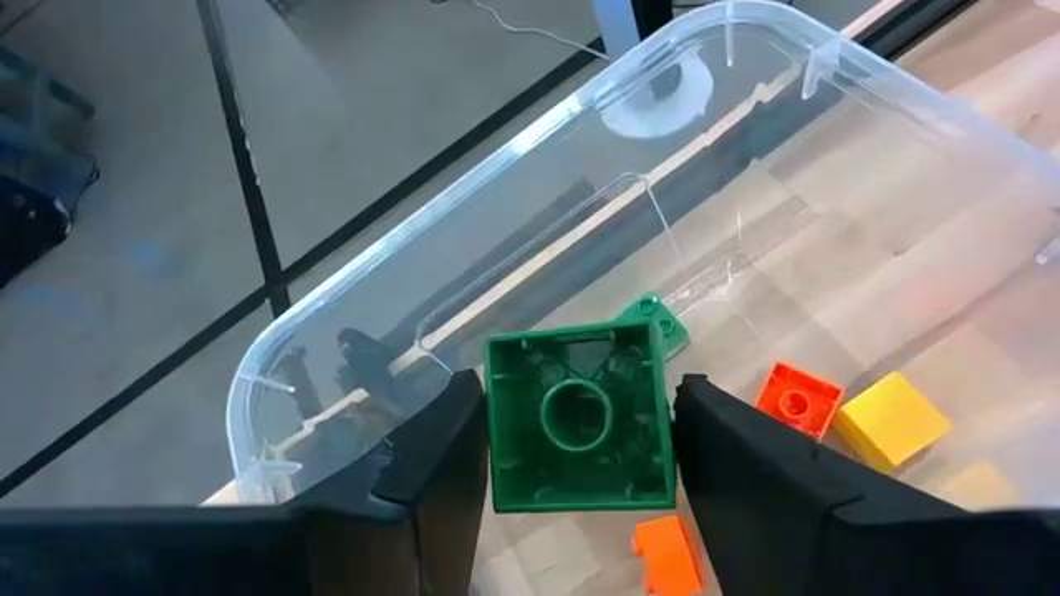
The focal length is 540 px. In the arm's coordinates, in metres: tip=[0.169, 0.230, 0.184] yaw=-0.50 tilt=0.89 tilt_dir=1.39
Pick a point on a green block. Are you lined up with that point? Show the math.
Green block: pixel (578, 419)
Where the gripper would land if lowered vertically: (584, 396)
Error right in the image ≈ 0.002 m
Error up in the image ≈ -0.007 m
Image right, in the arm's axes = (cos(yaw), sin(yaw)) = (cos(-0.50), sin(-0.50)) = (0.878, -0.479)
Image up, in the arm's axes = (-sin(yaw), cos(yaw)) = (0.479, 0.878)
Move = error right × image right + error up × image up = 0.002 × (0.878, -0.479) + (-0.007) × (0.479, 0.878) = (-0.002, -0.007) m
New position = tip + move = (0.169, 0.230) + (-0.002, -0.007) = (0.167, 0.223) m
Length of the move = √((-0.002)² + (-0.007)²) = 0.007 m
Lined up (within 0.02 m)? 0.007 < 0.02, so yes
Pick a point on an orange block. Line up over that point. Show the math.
Orange block: pixel (797, 399)
Where the gripper would land if lowered vertically: (584, 396)
Error right in the image ≈ 0.056 m
Error up in the image ≈ 0.042 m
Image right, in the arm's axes = (cos(yaw), sin(yaw)) = (cos(-0.50), sin(-0.50)) = (0.878, -0.479)
Image up, in the arm's axes = (-sin(yaw), cos(yaw)) = (0.479, 0.878)
Move = error right × image right + error up × image up = 0.056 × (0.878, -0.479) + 0.042 × (0.479, 0.878) = (0.069, 0.010) m
New position = tip + move = (0.169, 0.230) + (0.069, 0.010) = (0.238, 0.240) m
Length of the move = √(0.069² + 0.010²) = 0.070 m
Already lined up (within 0.02 m)? 0.070 ≥ 0.02, so no
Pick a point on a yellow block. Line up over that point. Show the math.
Yellow block: pixel (890, 416)
Where the gripper would land if lowered vertically: (584, 396)
Error right in the image ≈ 0.089 m
Error up in the image ≈ 0.028 m (measured parallel to the ground, though from here the point appears below the landing spot)
Image right, in the arm's axes = (cos(yaw), sin(yaw)) = (cos(-0.50), sin(-0.50)) = (0.878, -0.479)
Image up, in the arm's axes = (-sin(yaw), cos(yaw)) = (0.479, 0.878)
Move = error right × image right + error up × image up = 0.089 × (0.878, -0.479) + 0.028 × (0.479, 0.878) = (0.092, -0.018) m
New position = tip + move = (0.169, 0.230) + (0.092, -0.018) = (0.261, 0.212) m
Length of the move = √(0.092² + (-0.018)²) = 0.094 m
Already lined up (within 0.02 m)? 0.094 ≥ 0.02, so no
